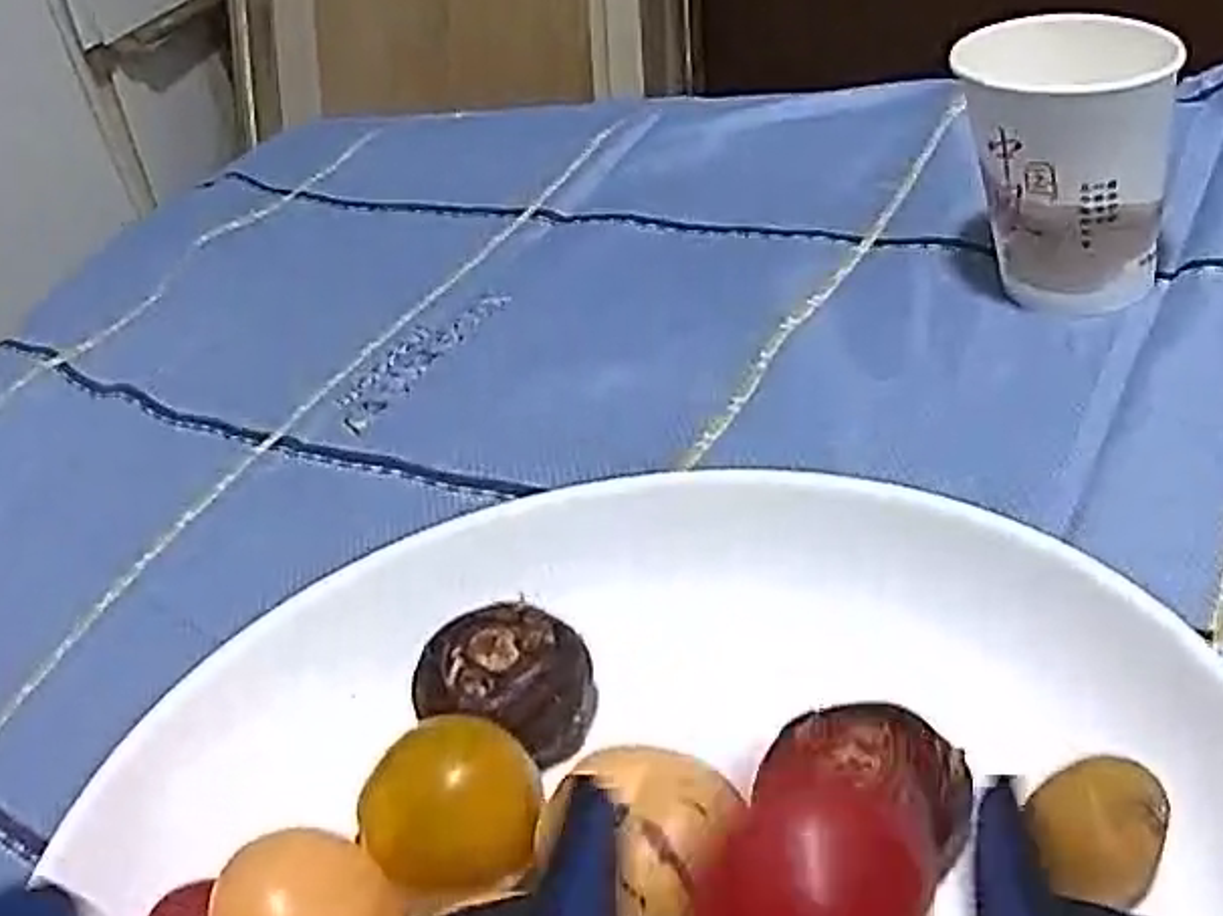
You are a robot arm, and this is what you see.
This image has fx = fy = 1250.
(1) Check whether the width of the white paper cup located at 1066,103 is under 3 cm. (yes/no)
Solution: no
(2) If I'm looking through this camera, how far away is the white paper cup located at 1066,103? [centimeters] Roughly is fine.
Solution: 34 cm.
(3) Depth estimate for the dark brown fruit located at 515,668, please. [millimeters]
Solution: 260 mm.
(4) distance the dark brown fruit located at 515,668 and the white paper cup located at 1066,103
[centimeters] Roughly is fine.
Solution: Around 22 cm.
